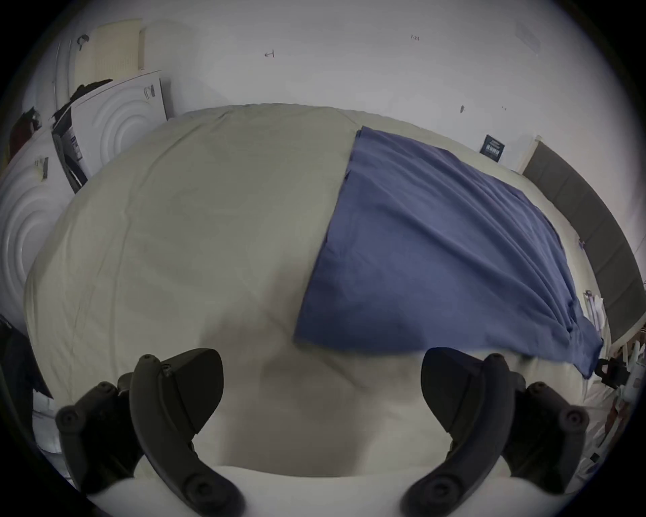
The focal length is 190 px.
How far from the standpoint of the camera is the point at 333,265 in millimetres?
150

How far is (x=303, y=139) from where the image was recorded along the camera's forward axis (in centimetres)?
30.2

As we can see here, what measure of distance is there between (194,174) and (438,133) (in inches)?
31.40

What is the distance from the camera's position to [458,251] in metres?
0.17

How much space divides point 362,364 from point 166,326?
0.14 m

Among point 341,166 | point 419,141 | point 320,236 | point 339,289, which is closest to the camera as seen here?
point 339,289

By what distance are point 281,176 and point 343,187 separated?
7.8 cm

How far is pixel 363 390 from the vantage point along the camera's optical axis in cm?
9.9

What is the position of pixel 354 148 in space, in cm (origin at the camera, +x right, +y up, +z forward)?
(5.5, 19.1, 29.2)

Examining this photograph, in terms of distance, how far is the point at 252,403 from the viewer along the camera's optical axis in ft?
0.29

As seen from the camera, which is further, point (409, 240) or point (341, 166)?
point (341, 166)

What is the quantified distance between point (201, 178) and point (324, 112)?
459 mm

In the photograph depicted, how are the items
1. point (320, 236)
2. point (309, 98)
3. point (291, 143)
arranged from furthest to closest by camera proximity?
point (309, 98), point (291, 143), point (320, 236)

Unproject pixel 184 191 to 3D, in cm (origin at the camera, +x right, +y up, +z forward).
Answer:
(-18.2, 8.9, 19.8)

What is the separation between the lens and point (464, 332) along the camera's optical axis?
12.2 cm

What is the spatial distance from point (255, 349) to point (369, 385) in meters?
0.08

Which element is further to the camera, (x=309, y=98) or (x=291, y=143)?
(x=309, y=98)

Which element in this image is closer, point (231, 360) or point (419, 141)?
point (231, 360)

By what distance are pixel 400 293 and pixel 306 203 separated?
125mm

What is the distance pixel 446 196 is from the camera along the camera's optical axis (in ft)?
0.76

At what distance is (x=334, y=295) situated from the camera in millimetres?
135

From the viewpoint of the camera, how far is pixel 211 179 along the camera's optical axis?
212 millimetres

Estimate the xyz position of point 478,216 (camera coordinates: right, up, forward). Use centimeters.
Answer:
(22.1, 6.0, 21.0)
